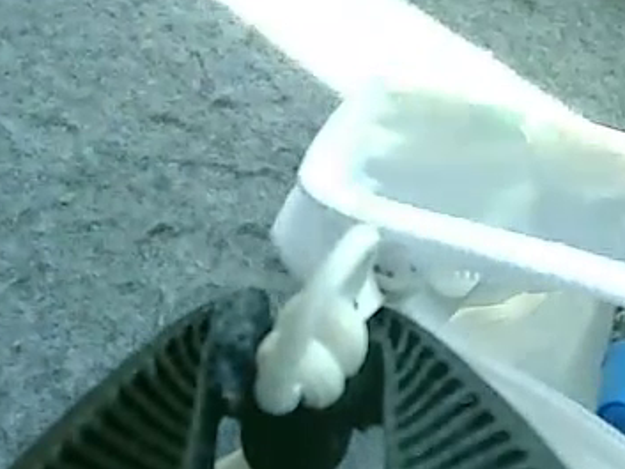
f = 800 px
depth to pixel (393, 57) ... 33.0 centimeters
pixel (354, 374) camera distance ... 11.8 centimeters
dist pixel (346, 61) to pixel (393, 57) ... 2.1 centimeters
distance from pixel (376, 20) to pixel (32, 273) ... 17.5 centimeters
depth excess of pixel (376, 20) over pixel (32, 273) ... 7.8 centimeters
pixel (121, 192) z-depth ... 27.9 centimeters
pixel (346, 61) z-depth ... 32.4 centimeters
